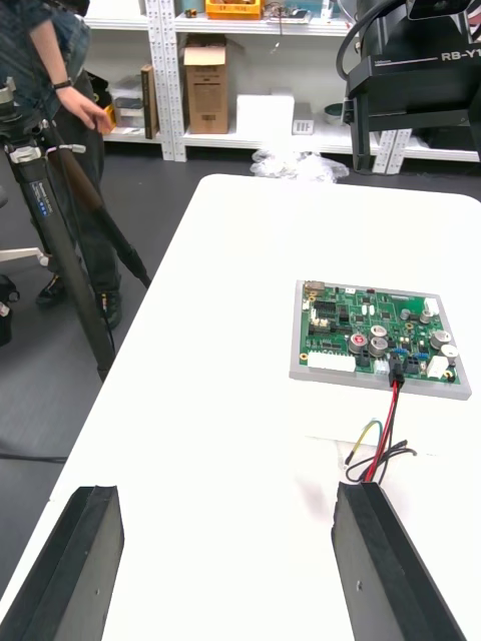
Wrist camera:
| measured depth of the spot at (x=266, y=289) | 0.78 metres |
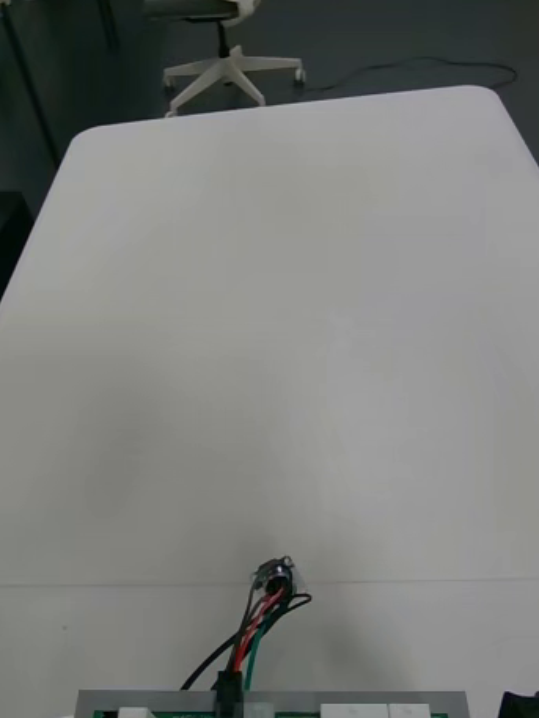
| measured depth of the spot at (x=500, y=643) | 0.45 metres |
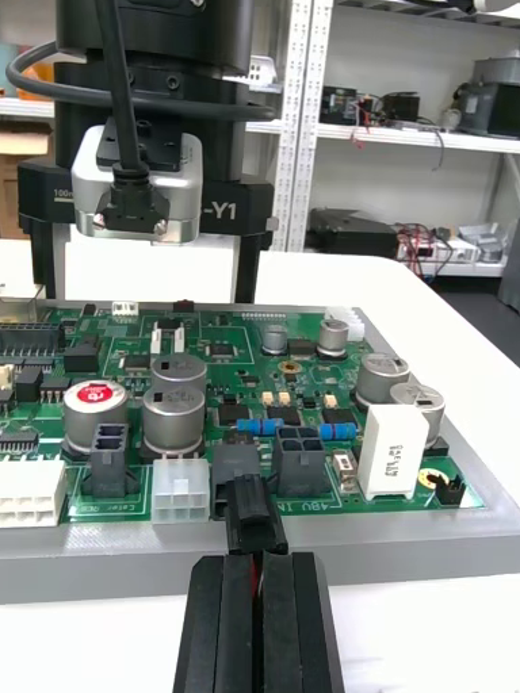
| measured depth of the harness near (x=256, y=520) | 0.12 metres |
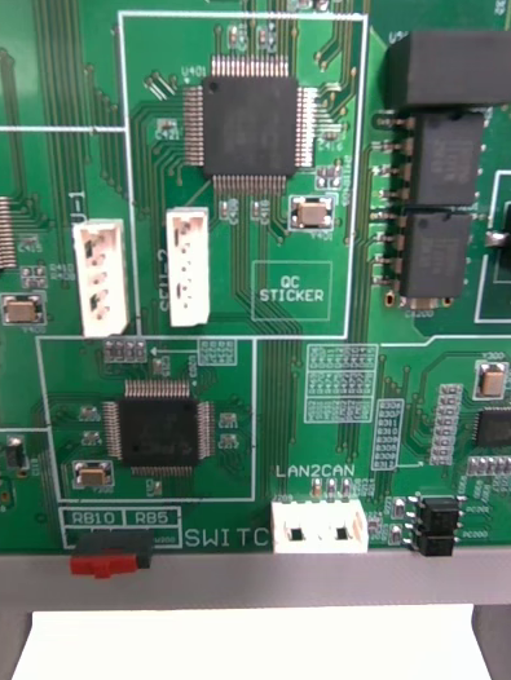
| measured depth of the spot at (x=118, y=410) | 0.06 metres |
